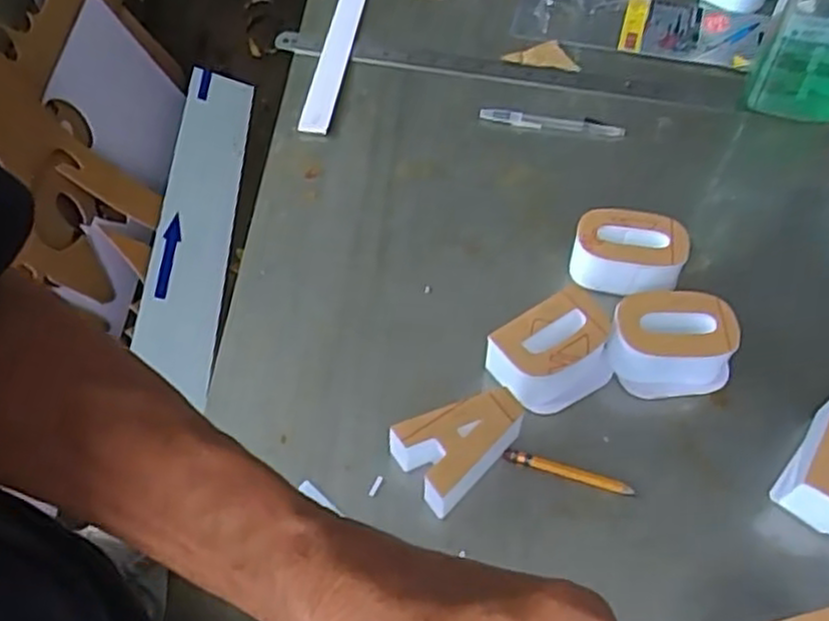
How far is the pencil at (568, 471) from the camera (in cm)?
51.2
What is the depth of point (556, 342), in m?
0.518
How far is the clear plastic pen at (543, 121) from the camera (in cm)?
71.5
